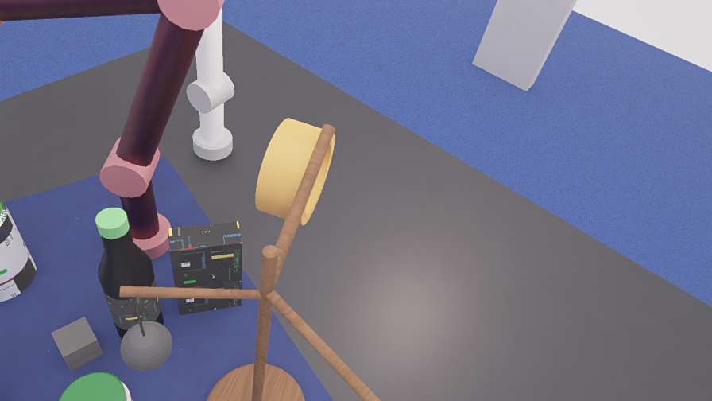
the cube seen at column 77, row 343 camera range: 23.8 inches
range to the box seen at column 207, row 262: 24.6 inches
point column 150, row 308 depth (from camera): 24.2 inches
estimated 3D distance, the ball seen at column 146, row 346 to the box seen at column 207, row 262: 8.5 inches
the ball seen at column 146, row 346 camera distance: 16.2 inches
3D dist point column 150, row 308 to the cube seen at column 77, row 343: 3.8 inches
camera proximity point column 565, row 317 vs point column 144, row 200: point column 144, row 200
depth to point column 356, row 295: 30.5 inches
